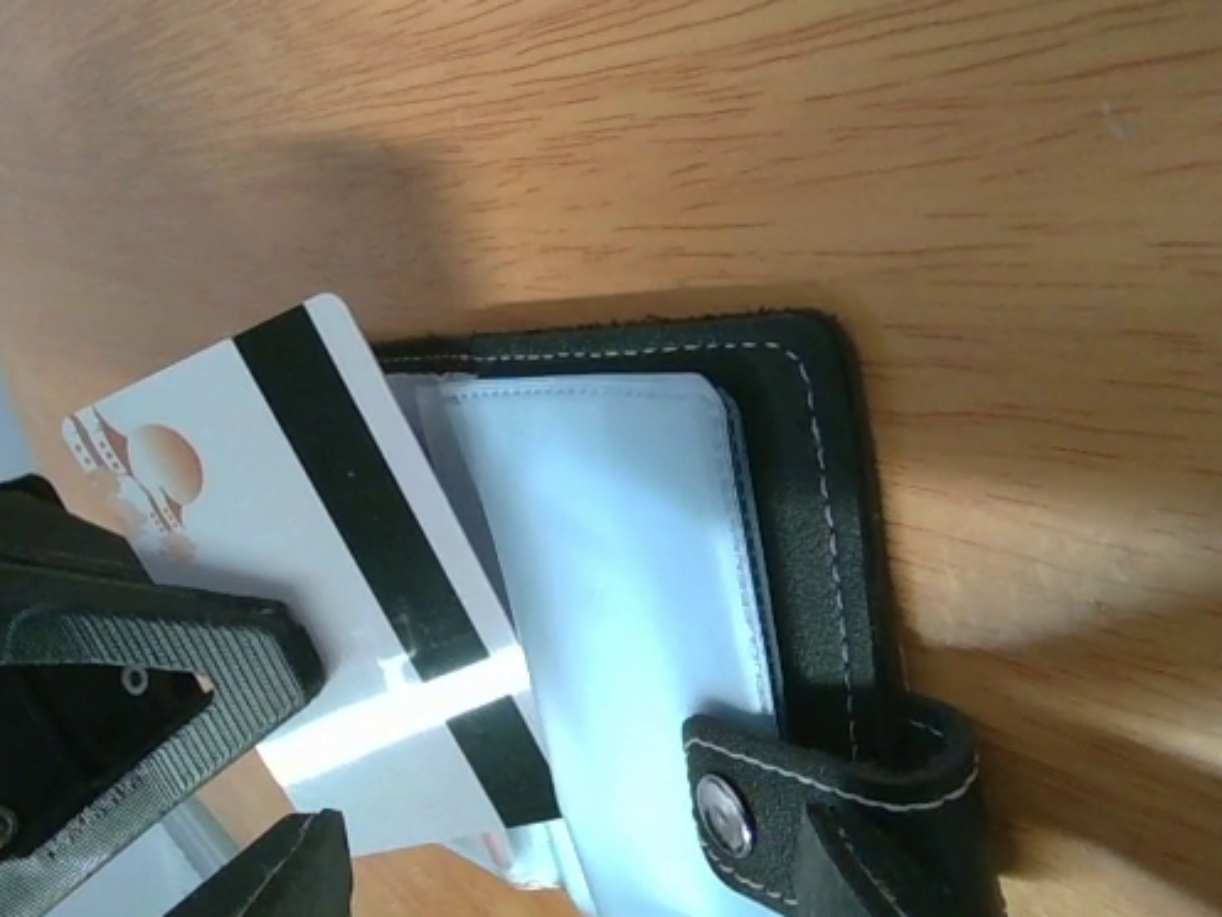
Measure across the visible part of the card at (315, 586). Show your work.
Actual size: about 8.3 cm
Endpoints: (197, 356), (444, 836)
Size in pixels = sqrt((444 - 197)^2 + (836 - 356)^2) = 540 px
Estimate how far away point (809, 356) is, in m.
0.09
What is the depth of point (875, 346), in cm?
8.8
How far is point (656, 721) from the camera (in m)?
0.12
